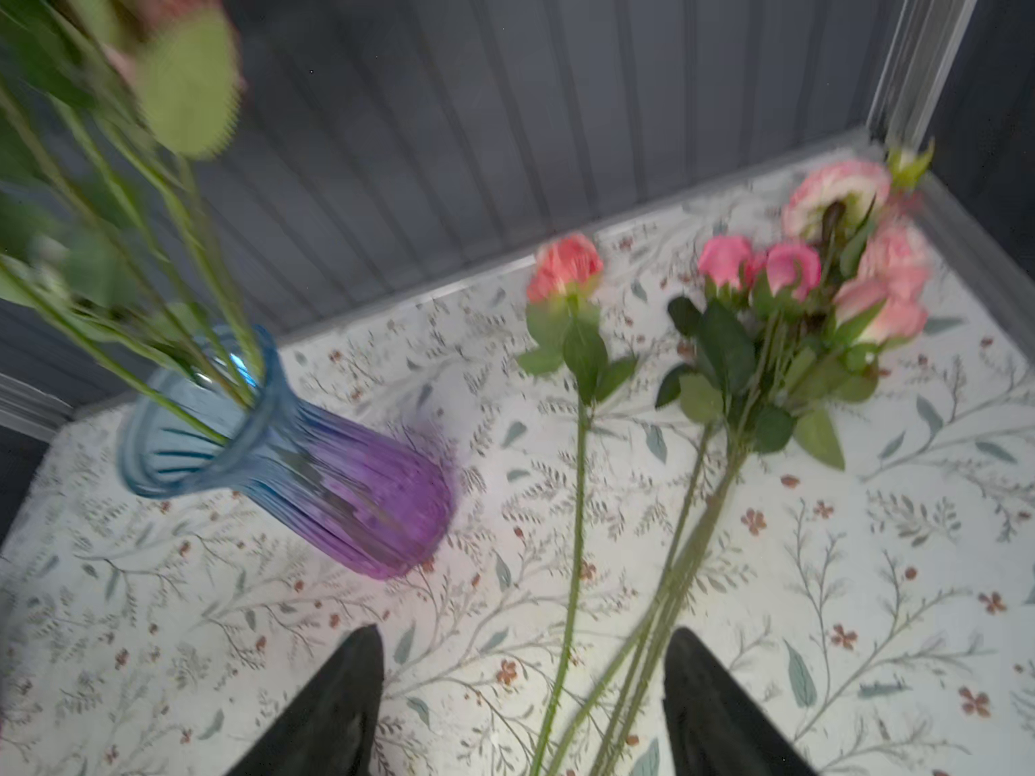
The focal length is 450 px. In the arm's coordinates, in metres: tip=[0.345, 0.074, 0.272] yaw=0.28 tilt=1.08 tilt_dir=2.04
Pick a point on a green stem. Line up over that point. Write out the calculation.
Green stem: at (584, 414)
Going straight down, the gripper lands at: (645, 693)
Offset right in the image ≈ -0.023 m
Offset up in the image ≈ 0.202 m
Image right, in the arm's axes = (cos(yaw), sin(yaw)) = (cos(0.28), sin(0.28)) = (0.961, 0.276)
Image up, in the arm's axes = (-sin(yaw), cos(yaw)) = (-0.276, 0.961)
Move = offset right × image right + offset up × image up = -0.023 × (0.961, 0.276) + 0.202 × (-0.276, 0.961) = (-0.078, 0.188) m
Target = tip + move = (0.345, 0.074) + (-0.078, 0.188) = (0.267, 0.262) m
Length of the move = √((-0.078)² + 0.188²) = 0.204 m
Lined up before the move (within 0.02 m)? 0.204 ≥ 0.02, so no
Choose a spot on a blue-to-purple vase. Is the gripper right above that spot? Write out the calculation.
Blue-to-purple vase: at (350, 487)
Going straight down, the gripper lands at: (645, 693)
Offset right in the image ≈ -0.166 m
Offset up in the image ≈ 0.110 m
Image right, in the arm's axes = (cos(yaw), sin(yaw)) = (cos(0.28), sin(0.28)) = (0.961, 0.276)
Image up, in the arm's axes = (-sin(yaw), cos(yaw)) = (-0.276, 0.961)
Move = offset right × image right + offset up × image up = -0.166 × (0.961, 0.276) + 0.110 × (-0.276, 0.961) = (-0.190, 0.060) m
Target = tip + move = (0.345, 0.074) + (-0.190, 0.060) = (0.155, 0.134) m
Length of the move = √((-0.190)² + 0.060²) = 0.199 m
Lined up (within 0.02 m)? 0.199 ≥ 0.02, so no
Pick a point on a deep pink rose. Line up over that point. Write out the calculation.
Deep pink rose: at (570, 262)
Going straight down, the gripper lands at: (645, 693)
Offset right in the image ≈ -0.016 m
Offset up in the image ≈ 0.336 m
Image right, in the arm's axes = (cos(yaw), sin(yaw)) = (cos(0.28), sin(0.28)) = (0.961, 0.276)
Image up, in the arm's axes = (-sin(yaw), cos(yaw)) = (-0.276, 0.961)
Move = offset right × image right + offset up × image up = -0.016 × (0.961, 0.276) + 0.336 × (-0.276, 0.961) = (-0.108, 0.318) m
Target = tip + move = (0.345, 0.074) + (-0.108, 0.318) = (0.237, 0.392) m
Length of the move = √((-0.108)² + 0.318²) = 0.336 m
Lined up before the move (within 0.02 m)? 0.336 ≥ 0.02, so no
